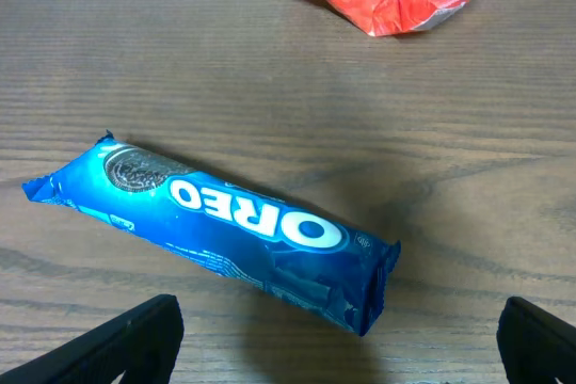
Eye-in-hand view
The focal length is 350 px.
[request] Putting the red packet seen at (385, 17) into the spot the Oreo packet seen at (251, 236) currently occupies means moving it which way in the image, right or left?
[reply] Left
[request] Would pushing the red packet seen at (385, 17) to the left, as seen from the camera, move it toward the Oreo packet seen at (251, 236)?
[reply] Yes
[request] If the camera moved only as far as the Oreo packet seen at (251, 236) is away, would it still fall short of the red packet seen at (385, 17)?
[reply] Yes
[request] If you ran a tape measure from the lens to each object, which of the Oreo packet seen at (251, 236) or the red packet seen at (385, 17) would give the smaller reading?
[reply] The Oreo packet
